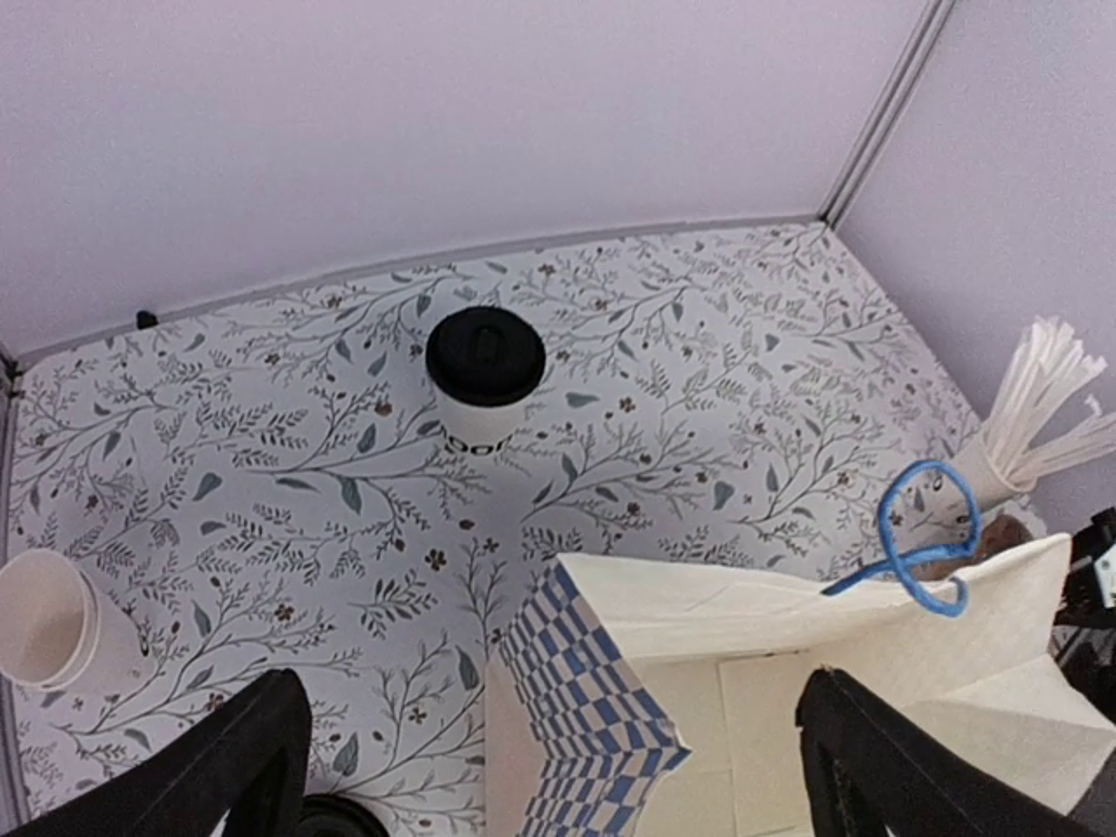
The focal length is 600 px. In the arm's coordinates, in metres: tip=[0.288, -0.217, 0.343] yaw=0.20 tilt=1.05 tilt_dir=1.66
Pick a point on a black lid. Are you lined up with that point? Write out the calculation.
Black lid: at (485, 356)
Spot straight below the gripper: (465, 751)
Offset right in the image ≈ -0.007 m, ignoring height (the point only appears right of the landing spot because of the viewpoint)
Offset up in the image ≈ 0.261 m
Image right, in the arm's axes = (cos(yaw), sin(yaw)) = (cos(0.20), sin(0.20)) = (0.980, 0.199)
Image up, in the arm's axes = (-sin(yaw), cos(yaw)) = (-0.199, 0.980)
Move = offset right × image right + offset up × image up = -0.007 × (0.980, 0.199) + 0.261 × (-0.199, 0.980) = (-0.059, 0.254) m
New position = tip + move = (0.288, -0.217) + (-0.059, 0.254) = (0.229, 0.037) m
Length of the move = √((-0.059)² + 0.254²) = 0.261 m
Lined up (within 0.02 m)? 0.261 ≥ 0.02, so no
